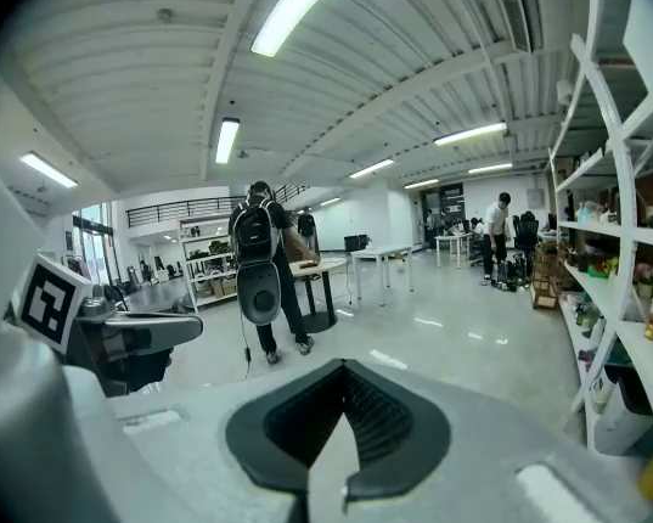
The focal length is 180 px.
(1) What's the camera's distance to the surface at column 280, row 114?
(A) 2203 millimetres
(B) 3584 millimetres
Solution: A
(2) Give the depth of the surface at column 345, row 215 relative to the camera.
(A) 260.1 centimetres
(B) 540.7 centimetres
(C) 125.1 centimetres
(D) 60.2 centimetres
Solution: B
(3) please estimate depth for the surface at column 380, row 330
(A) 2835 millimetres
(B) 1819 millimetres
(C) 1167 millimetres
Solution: B
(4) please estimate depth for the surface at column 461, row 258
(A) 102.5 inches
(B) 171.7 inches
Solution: B
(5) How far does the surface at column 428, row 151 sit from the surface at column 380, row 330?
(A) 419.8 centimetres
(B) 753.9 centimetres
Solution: A
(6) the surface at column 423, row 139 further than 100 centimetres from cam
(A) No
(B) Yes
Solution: B
